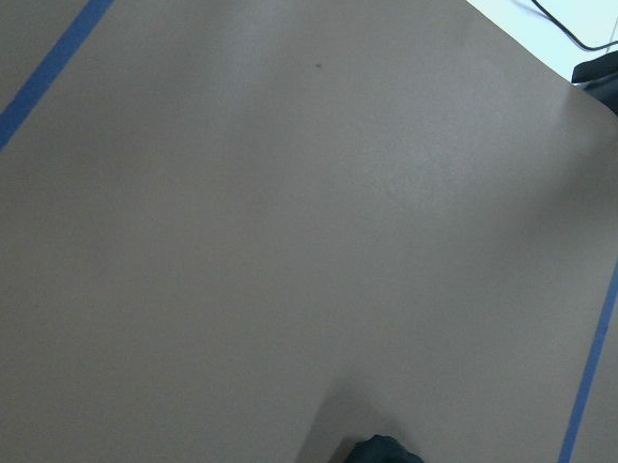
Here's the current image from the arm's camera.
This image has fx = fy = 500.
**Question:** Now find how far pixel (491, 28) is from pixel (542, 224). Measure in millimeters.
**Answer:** My estimate is 150 mm.

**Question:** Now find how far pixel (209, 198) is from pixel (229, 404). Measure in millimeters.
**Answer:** My estimate is 113 mm.

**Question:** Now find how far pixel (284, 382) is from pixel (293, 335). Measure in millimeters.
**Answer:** My estimate is 26 mm.

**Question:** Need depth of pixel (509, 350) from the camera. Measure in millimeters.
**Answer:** It's 330 mm away.

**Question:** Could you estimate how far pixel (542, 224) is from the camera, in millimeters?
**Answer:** I'd estimate 359 mm.

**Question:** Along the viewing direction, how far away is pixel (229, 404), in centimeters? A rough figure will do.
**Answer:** Close to 27 cm.

